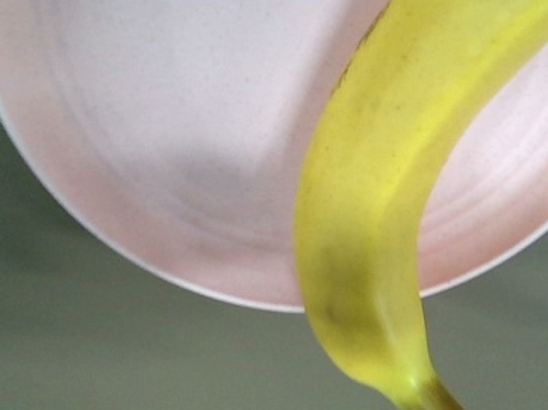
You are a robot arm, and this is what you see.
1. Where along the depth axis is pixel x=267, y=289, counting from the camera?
About 231 mm
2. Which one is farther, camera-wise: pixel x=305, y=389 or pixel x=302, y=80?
Pixel x=305, y=389
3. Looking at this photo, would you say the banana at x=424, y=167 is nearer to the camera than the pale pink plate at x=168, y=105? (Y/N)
Y
